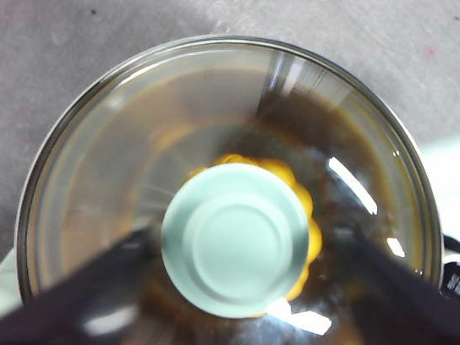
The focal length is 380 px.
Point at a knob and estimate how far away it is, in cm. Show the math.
Location: (235, 238)
Endpoints: (203, 310), (272, 171)
Size in pixels = sqrt((272 - 203)**2 + (310 - 171)**2) = 155 px
Actual size ~ 4.3 cm
Distance from the camera = focal length * actual size / size in pixels = 380 * 4.3 / 155 = 10.5 cm
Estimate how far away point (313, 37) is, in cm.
31.3
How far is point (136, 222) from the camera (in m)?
0.152
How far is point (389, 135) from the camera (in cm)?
15.4
